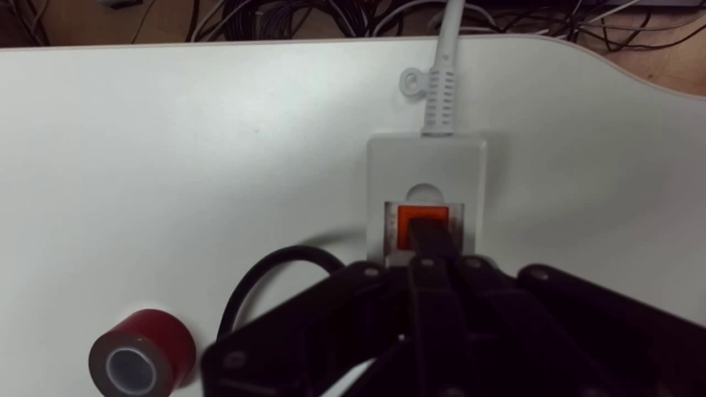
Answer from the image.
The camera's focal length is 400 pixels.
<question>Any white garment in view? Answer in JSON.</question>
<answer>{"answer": false}</answer>
<question>Where in the image can you see a red tape roll? Answer in JSON.</question>
<answer>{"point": [144, 353]}</answer>
<question>Can you estimate how far the spot at (146, 381) is from the spot at (387, 353)? Measure in inches. Answer in JSON.</question>
<answer>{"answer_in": 7.7}</answer>
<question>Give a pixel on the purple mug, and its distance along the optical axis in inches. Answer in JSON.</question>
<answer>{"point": null, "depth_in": null}</answer>
